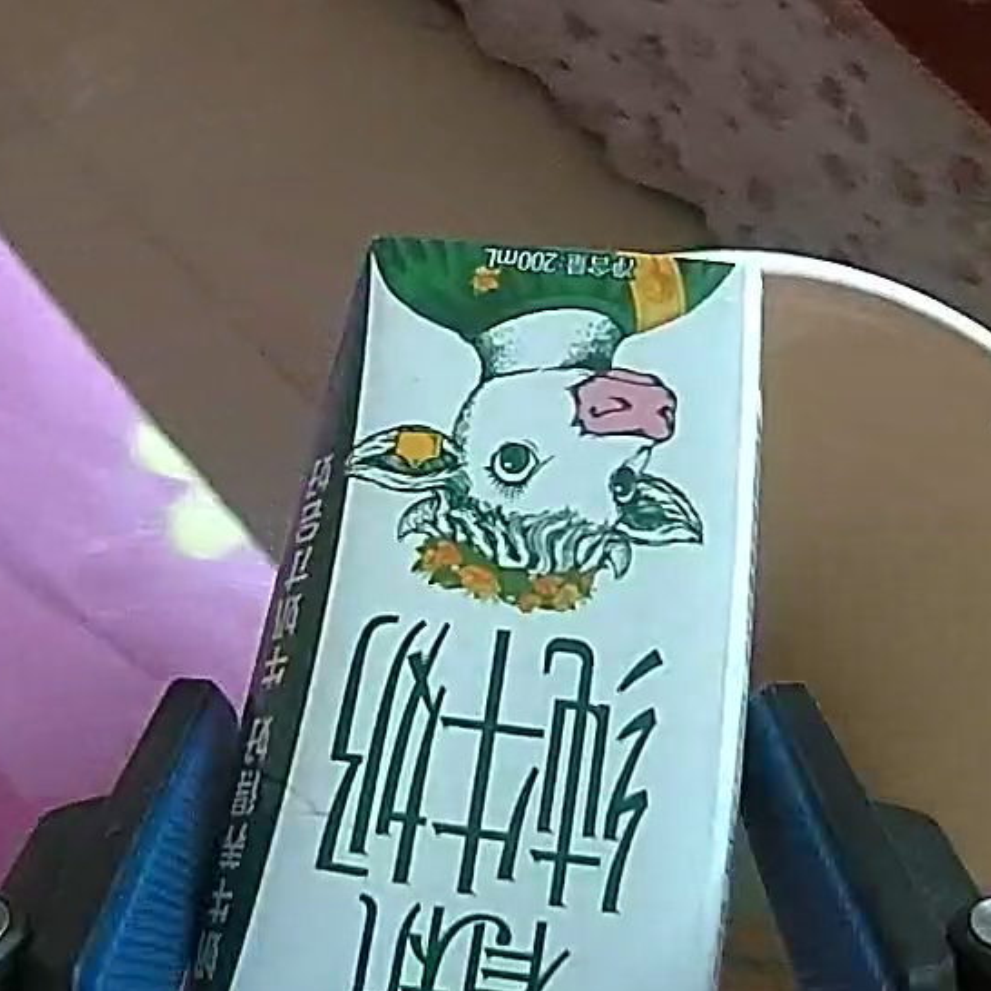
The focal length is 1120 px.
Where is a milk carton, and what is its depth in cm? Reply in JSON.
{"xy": [487, 748], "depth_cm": 9.7}
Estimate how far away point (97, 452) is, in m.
0.188
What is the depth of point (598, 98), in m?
0.827
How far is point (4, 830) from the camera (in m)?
0.151
